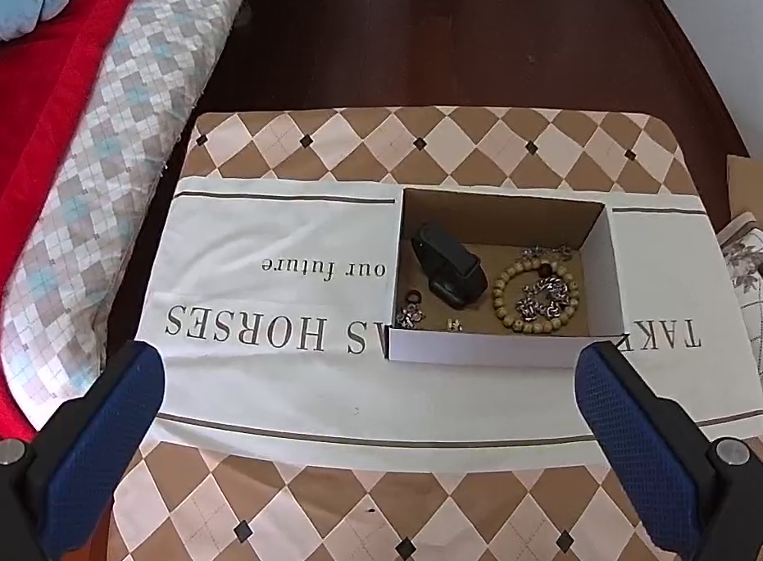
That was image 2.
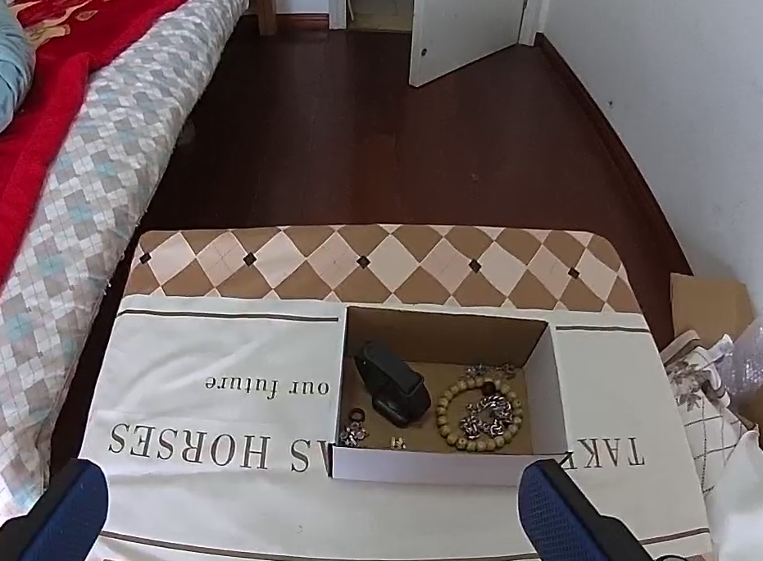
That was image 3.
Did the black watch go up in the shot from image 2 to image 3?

no

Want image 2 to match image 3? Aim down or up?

up

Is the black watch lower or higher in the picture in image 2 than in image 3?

higher

